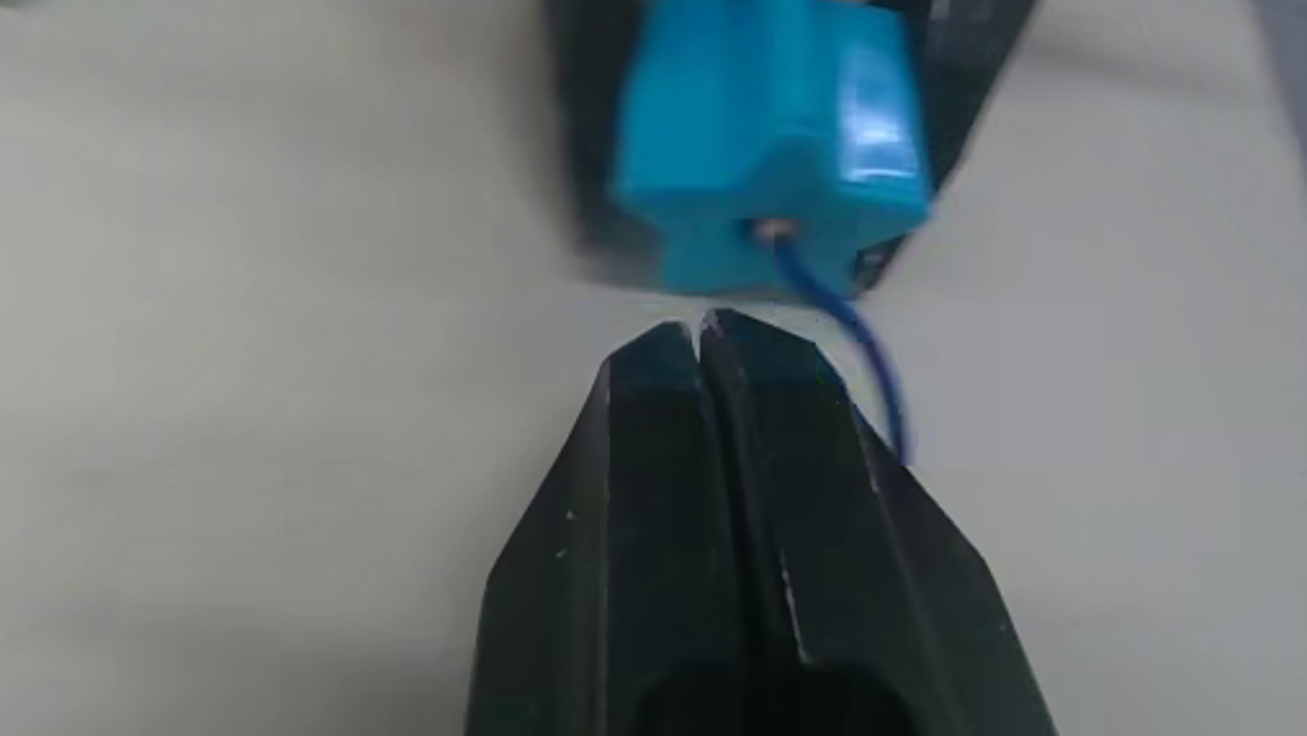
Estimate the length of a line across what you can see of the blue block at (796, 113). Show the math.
Actual span ~ 3.3 cm
Edge pixels: (622, 116), (920, 111)
Span in the image = sqrt((920 - 622)**2 + (116 - 111)**2) = 298 px
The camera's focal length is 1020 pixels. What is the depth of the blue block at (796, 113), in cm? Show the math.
Depth = focal length * actual span / span in the image = 1020 * 3.3 / 298 = 11.3 cm
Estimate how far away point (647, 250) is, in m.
0.128
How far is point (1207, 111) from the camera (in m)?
0.164
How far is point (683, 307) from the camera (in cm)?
12.4
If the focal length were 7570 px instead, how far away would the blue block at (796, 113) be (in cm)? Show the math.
Depth = focal length * actual span / span in the image = 7570 * 3.3 / 298 = 83.8 cm
